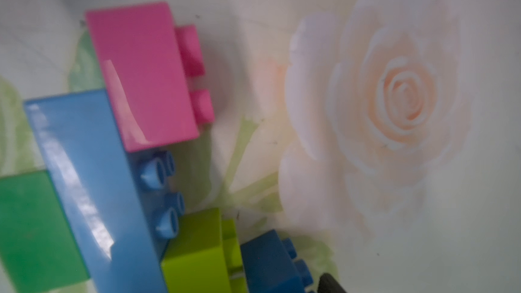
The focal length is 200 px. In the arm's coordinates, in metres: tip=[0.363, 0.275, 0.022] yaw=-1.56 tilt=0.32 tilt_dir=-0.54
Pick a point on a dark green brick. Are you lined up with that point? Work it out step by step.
Dark green brick: pixel (25, 230)
Spot straight below the gripper: (254, 281)
Gap right in the image ≈ -0.075 m
Gap up in the image ≈ 0.037 m
Image right, in the arm's axes = (cos(yaw), sin(yaw)) = (cos(-1.56), sin(-1.56)) = (0.011, -1.000)
Image up, in the arm's axes = (-sin(yaw), cos(yaw)) = (1.000, 0.011)
Move = gap right × image right + gap up × image up = -0.075 × (0.011, -1.000) + 0.037 × (1.000, 0.011) = (0.036, 0.075) m
Goal = tip + move = (0.363, 0.275) + (0.036, 0.075) = (0.399, 0.350) m
Distance to move = √(0.036² + 0.075²) = 0.083 m
Lined up (within 0.02 m)? 0.083 ≥ 0.02, so no
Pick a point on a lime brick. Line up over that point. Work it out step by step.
Lime brick: pixel (201, 271)
Spot straight below the gripper: (254, 281)
Gap right in the image ≈ -0.021 m
Gap up in the image ≈ 0.025 m
Image right, in the arm's axes = (cos(yaw), sin(yaw)) = (cos(-1.56), sin(-1.56)) = (0.011, -1.000)
Image up, in the arm's axes = (-sin(yaw), cos(yaw)) = (1.000, 0.011)
Move = gap right × image right + gap up × image up = -0.021 × (0.011, -1.000) + 0.025 × (1.000, 0.011) = (0.025, 0.021) m
Goal = tip + move = (0.363, 0.275) + (0.025, 0.021) = (0.388, 0.296) m
Distance to move = √(0.025² + 0.021²) = 0.033 m
Already lined up (within 0.02 m)? 0.033 ≥ 0.02, so no
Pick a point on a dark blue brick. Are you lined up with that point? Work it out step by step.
Dark blue brick: pixel (279, 287)
Spot straight below the gripper: (254, 281)
Gap right in the image ≈ 0.005 m
Gap up in the image ≈ 0.016 m (measured parallel to the ground, though from here the point appears below the landing spot)
Image right, in the arm's axes = (cos(yaw), sin(yaw)) = (cos(-1.56), sin(-1.56)) = (0.011, -1.000)
Image up, in the arm's axes = (-sin(yaw), cos(yaw)) = (1.000, 0.011)
Move = gap right × image right + gap up × image up = 0.005 × (0.011, -1.000) + 0.016 × (1.000, 0.011) = (0.016, -0.005) m
Goal = tip + move = (0.363, 0.275) + (0.016, -0.005) = (0.379, 0.270) m
Distance to move = √(0.016² + (-0.005)²) = 0.017 m
Lined up (within 0.02 m)? 0.017 < 0.02, so yes
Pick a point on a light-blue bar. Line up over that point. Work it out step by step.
Light-blue bar: pixel (93, 196)
Spot straight below the gripper: (254, 281)
Gap right in the image ≈ -0.050 m
Gap up in the image ≈ 0.049 m
Image right, in the arm's axes = (cos(yaw), sin(yaw)) = (cos(-1.56), sin(-1.56)) = (0.011, -1.000)
Image up, in the arm's axes = (-sin(yaw), cos(yaw)) = (1.000, 0.011)
Move = gap right × image right + gap up × image up = -0.050 × (0.011, -1.000) + 0.049 × (1.000, 0.011) = (0.048, 0.051) m
Goal = tip + move = (0.363, 0.275) + (0.048, 0.051) = (0.411, 0.326) m
Distance to move = √(0.048² + 0.051²) = 0.070 m
Already lined up (within 0.02 m)? 0.070 ≥ 0.02, so no
